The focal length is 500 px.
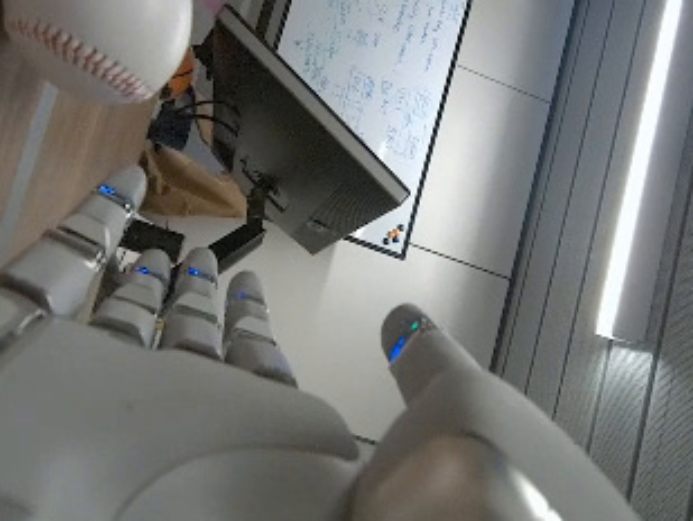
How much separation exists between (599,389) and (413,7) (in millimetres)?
1602

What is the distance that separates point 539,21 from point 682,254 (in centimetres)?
141.6

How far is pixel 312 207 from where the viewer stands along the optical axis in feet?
3.053

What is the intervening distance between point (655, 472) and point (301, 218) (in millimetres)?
1380

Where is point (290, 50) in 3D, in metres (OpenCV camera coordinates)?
(-0.245, -0.823, 2.046)

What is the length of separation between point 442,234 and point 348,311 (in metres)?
0.587

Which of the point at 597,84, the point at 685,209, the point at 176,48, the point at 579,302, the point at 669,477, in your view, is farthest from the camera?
the point at 597,84

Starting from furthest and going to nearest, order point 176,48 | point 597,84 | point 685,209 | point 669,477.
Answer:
1. point 597,84
2. point 685,209
3. point 669,477
4. point 176,48

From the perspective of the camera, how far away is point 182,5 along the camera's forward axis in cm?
19.0

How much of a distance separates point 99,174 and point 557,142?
250.8 centimetres

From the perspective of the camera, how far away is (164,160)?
4.780 ft

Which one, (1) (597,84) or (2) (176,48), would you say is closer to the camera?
(2) (176,48)

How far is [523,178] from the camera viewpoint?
2.604 metres

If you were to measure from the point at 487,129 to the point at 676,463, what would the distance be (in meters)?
1.520

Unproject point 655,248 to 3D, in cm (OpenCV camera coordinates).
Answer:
(105.2, -4.6, 184.0)

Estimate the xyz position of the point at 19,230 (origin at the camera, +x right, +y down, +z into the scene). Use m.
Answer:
(-0.183, -0.016, 0.258)

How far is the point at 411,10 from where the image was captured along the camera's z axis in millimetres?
2182

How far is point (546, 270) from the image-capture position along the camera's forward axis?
7.726ft

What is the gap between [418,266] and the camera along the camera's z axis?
8.041 feet

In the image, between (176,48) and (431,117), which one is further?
(431,117)

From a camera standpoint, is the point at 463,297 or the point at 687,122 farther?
the point at 463,297

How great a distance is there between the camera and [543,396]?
2170 mm

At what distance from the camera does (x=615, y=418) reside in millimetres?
1833
